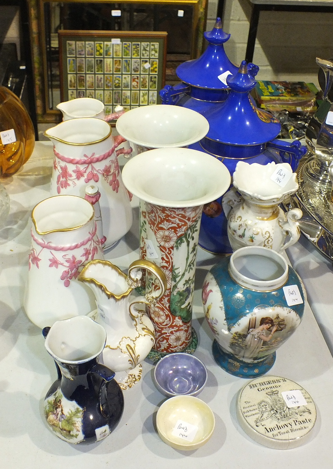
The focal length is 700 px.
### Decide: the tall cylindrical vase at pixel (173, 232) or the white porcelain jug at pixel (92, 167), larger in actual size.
tall cylindrical vase

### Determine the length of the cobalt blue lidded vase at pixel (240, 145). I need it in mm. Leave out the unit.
321

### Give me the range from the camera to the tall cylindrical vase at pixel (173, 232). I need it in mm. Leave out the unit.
994

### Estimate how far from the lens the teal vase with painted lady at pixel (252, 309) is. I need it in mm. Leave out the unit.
991

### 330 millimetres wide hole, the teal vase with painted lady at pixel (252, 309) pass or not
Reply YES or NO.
YES

